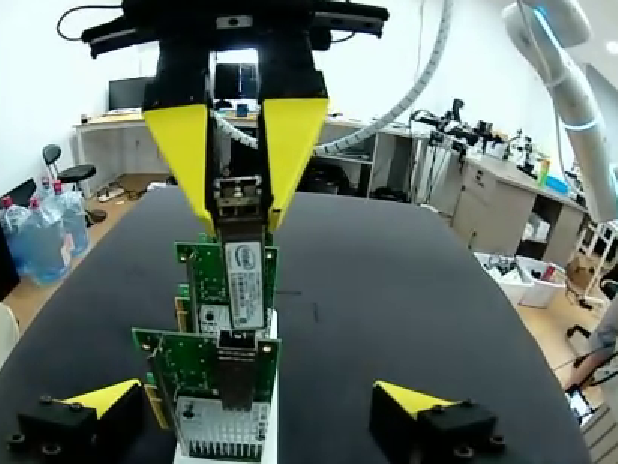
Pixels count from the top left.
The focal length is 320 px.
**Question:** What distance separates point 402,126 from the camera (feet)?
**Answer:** 8.6

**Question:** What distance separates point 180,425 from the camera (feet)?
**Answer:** 0.5

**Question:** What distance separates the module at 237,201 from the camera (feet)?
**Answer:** 0.3

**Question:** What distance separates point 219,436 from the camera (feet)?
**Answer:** 0.5

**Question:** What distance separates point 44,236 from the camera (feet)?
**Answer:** 4.1

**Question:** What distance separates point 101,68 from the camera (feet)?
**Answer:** 7.5

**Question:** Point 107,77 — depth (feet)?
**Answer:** 8.0

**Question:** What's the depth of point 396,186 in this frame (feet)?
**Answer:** 9.6

